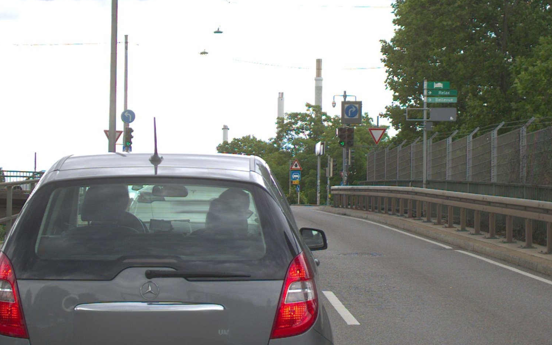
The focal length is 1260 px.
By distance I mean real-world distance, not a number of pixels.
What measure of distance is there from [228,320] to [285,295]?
30 centimetres

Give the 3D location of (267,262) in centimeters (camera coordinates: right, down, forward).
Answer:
(-4, 41, 578)

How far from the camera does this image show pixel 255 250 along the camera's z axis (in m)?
6.09

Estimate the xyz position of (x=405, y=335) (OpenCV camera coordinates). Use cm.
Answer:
(116, 145, 1130)

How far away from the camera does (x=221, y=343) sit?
5738 millimetres

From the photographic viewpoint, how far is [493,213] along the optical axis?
2715cm

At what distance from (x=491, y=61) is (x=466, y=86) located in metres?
2.17

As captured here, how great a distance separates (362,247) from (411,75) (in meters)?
20.5

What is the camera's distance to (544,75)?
1249 inches

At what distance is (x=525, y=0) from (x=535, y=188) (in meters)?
14.8

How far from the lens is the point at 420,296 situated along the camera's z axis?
579 inches

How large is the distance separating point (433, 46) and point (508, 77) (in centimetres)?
377

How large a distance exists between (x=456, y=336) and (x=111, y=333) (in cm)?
614

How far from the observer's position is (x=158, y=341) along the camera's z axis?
5701 millimetres

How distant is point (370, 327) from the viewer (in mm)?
11887

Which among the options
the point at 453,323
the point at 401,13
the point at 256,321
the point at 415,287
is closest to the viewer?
the point at 256,321

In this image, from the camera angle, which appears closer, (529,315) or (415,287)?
(529,315)

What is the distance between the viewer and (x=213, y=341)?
5646 mm

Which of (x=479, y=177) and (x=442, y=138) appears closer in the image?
(x=479, y=177)

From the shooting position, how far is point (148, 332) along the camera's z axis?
571 centimetres

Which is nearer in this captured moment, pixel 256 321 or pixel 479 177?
pixel 256 321

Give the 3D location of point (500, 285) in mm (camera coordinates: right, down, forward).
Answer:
(2856, 1427, 16036)

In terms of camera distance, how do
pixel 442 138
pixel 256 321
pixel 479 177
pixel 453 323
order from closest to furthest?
pixel 256 321
pixel 453 323
pixel 479 177
pixel 442 138
